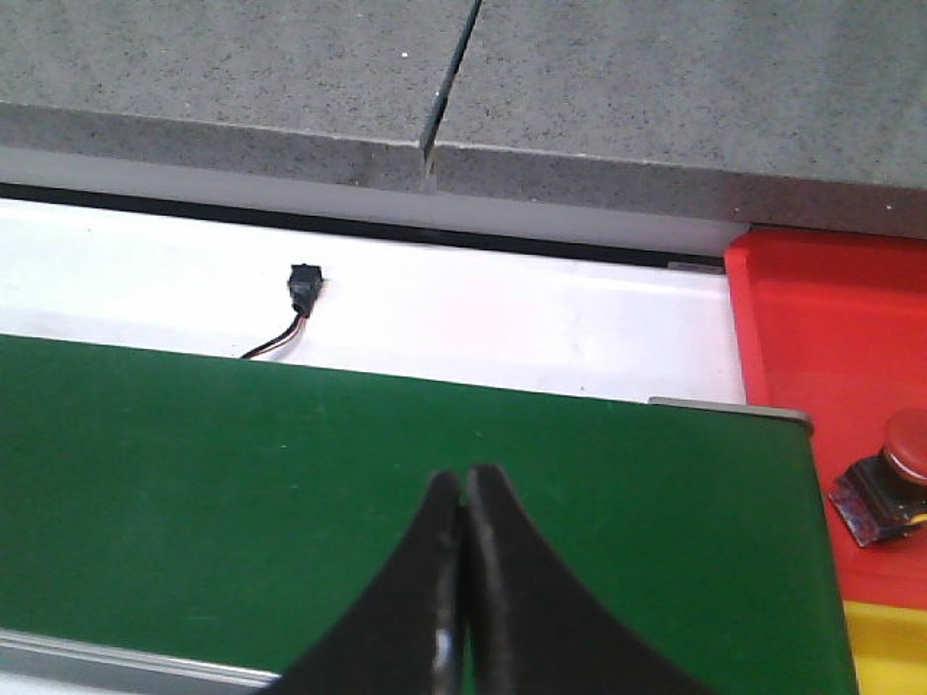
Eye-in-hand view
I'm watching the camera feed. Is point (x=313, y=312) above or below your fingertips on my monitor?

above

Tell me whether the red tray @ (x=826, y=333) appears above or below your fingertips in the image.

above

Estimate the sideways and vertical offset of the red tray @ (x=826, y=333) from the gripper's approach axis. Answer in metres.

right 0.240 m, then down 0.100 m

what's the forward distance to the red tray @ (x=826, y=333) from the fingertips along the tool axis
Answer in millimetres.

354 mm

